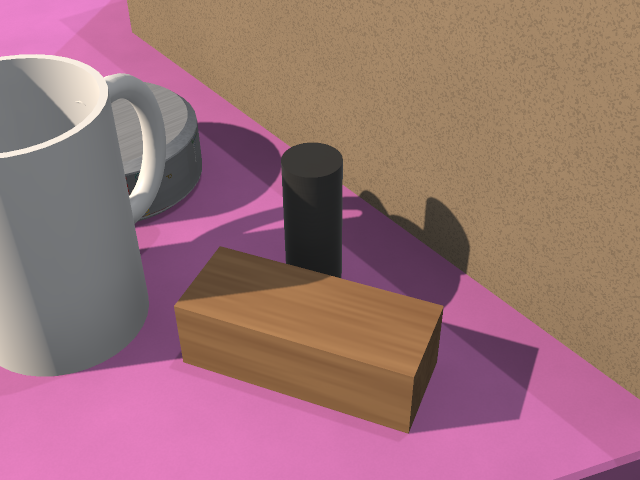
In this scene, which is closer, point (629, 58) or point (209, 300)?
point (629, 58)

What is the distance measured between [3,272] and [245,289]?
0.087 meters

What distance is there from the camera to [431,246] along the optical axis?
384mm

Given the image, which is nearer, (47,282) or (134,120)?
(47,282)

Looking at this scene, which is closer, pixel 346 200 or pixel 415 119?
pixel 415 119

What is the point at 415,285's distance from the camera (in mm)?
367

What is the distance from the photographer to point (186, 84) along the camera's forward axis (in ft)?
1.649

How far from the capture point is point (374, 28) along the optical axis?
0.353 metres

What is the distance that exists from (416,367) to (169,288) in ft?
0.418

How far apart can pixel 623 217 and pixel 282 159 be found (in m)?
0.129

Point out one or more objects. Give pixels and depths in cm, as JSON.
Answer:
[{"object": "mug", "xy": [70, 214], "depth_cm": 28.8}]

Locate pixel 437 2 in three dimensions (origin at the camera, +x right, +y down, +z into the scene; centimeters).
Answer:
(4.4, -8.9, 31.6)

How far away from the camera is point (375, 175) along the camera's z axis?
1.302 feet

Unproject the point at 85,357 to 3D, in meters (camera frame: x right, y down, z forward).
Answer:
(-0.091, 0.046, 0.327)

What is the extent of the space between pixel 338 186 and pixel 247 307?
6.1cm

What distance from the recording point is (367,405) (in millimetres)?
305

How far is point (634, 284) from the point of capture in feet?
0.970

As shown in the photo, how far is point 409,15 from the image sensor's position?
33.2cm
